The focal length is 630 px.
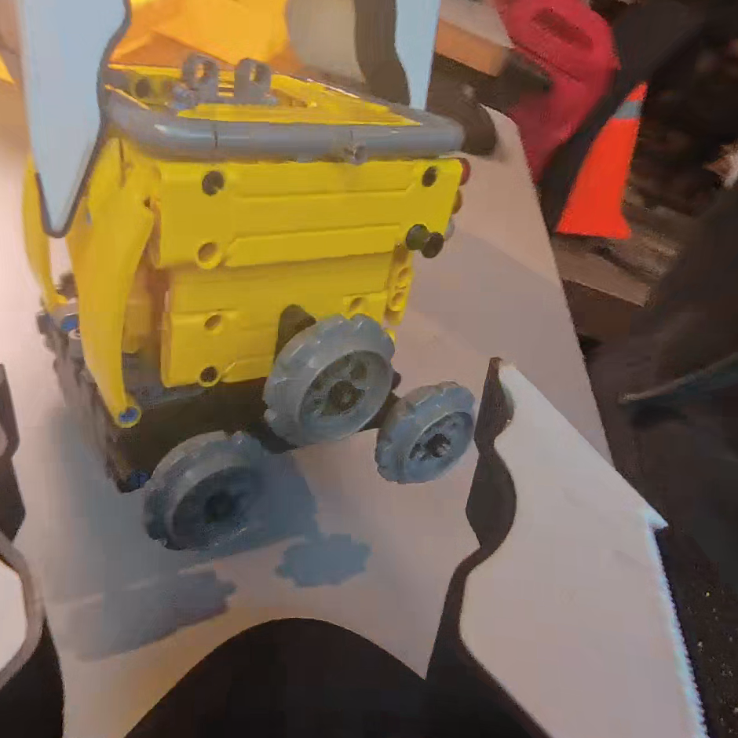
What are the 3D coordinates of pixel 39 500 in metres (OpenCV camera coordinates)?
(-0.117, 0.047, 0.203)

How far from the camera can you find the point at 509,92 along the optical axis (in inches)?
43.24

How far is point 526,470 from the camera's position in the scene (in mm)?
103

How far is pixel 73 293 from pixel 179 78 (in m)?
0.07

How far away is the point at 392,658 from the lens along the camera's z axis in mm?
202

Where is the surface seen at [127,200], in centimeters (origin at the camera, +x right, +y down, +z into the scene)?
(-5.5, -3.7, 13.8)

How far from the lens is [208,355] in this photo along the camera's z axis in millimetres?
163

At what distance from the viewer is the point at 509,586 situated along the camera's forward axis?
3.17 inches

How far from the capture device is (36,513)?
0.20 m

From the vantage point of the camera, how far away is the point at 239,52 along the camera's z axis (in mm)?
588

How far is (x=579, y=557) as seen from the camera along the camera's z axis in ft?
0.28

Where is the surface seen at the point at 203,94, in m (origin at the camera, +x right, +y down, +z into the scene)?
(-0.044, -0.070, 0.163)

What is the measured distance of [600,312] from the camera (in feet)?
2.16
